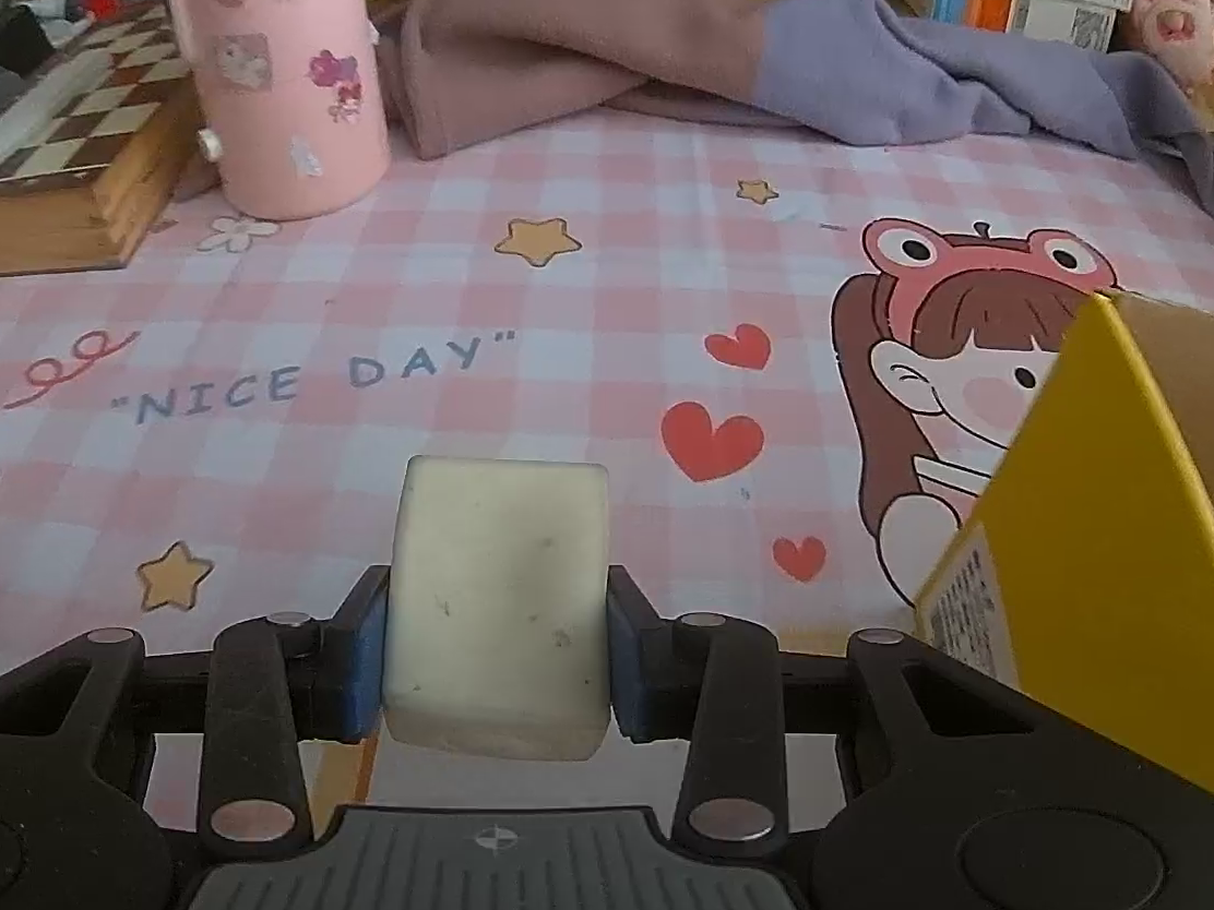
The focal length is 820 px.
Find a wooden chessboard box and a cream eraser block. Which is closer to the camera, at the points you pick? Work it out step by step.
Wooden chessboard box: pixel (71, 144), depth ≈ 34.7 cm
Cream eraser block: pixel (498, 602), depth ≈ 11.9 cm
Compare the depths: 11.9 < 34.7
Answer: cream eraser block
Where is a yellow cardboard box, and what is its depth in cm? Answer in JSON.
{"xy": [1139, 525], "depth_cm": 10.3}
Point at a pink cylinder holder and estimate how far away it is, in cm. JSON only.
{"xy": [273, 33], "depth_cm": 29.5}
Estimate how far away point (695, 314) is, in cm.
29.6
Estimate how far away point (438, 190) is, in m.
0.365
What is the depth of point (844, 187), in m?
0.351
